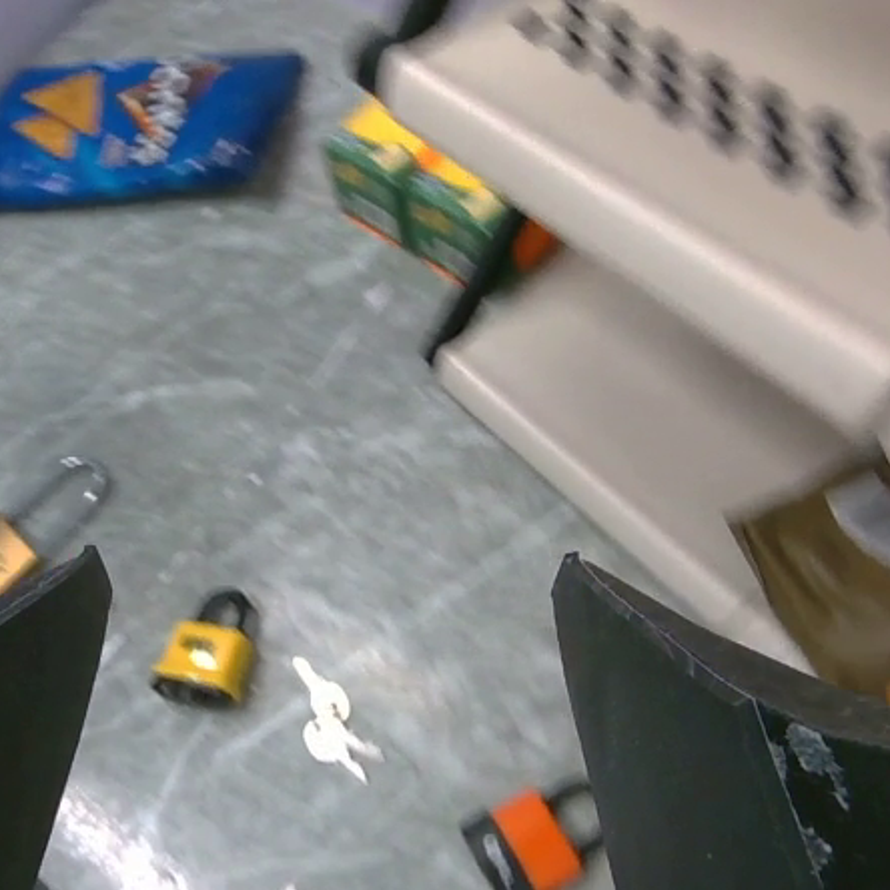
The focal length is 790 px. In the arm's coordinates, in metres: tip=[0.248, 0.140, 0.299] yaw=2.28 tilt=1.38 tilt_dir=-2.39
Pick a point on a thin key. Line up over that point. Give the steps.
Thin key: at (329, 702)
Where the gripper would land: (472, 783)
Error right in the picture ≈ -0.076 m
Error up in the picture ≈ 0.045 m
Picture right, in the arm's axes = (cos(yaw), sin(yaw)) = (cos(2.28), sin(2.28)) = (-0.651, 0.759)
Picture up, in the arm's axes = (-sin(yaw), cos(yaw)) = (-0.759, -0.651)
Move = error right × picture right + error up × picture up = -0.076 × (-0.651, 0.759) + 0.045 × (-0.759, -0.651) = (0.015, -0.087) m
Goal = tip + move = (0.248, 0.140) + (0.015, -0.087) = (0.263, 0.053) m
Distance to move = √(0.015² + (-0.087)²) = 0.088 m
Already lined up (within 0.02 m)? 0.088 ≥ 0.02, so no
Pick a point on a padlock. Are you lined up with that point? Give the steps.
Padlock: at (205, 662)
Where the gripper would land: (472, 783)
Error right in the picture ≈ -0.138 m
Error up in the picture ≈ 0.062 m
Picture right, in the arm's axes = (cos(yaw), sin(yaw)) = (cos(2.28), sin(2.28)) = (-0.651, 0.759)
Picture up, in the arm's axes = (-sin(yaw), cos(yaw)) = (-0.759, -0.651)
Move = error right × picture right + error up × picture up = -0.138 × (-0.651, 0.759) + 0.062 × (-0.759, -0.651) = (0.043, -0.145) m
Goal = tip + move = (0.248, 0.140) + (0.043, -0.145) = (0.291, -0.005) m
Distance to move = √(0.043² + (-0.145)²) = 0.151 m
Lined up (within 0.02 m)? 0.151 ≥ 0.02, so no
